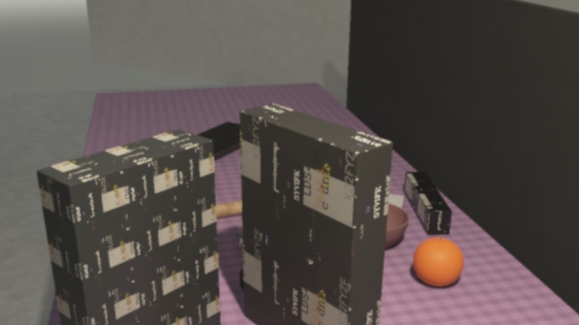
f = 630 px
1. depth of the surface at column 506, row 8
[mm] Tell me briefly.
1190 mm from the camera.
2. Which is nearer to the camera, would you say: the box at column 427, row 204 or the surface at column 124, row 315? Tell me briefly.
The surface at column 124, row 315, I think.
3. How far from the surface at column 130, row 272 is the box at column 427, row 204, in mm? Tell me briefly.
Close to 601 mm.
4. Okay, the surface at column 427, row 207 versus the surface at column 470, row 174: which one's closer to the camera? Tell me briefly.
The surface at column 427, row 207, by the look of it.
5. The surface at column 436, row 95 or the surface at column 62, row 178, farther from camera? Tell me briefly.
I think the surface at column 436, row 95.
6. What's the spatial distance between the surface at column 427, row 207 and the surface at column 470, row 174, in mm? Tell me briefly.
I get 317 mm.
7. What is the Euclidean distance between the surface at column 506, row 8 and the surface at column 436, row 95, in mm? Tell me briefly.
Approximately 339 mm.
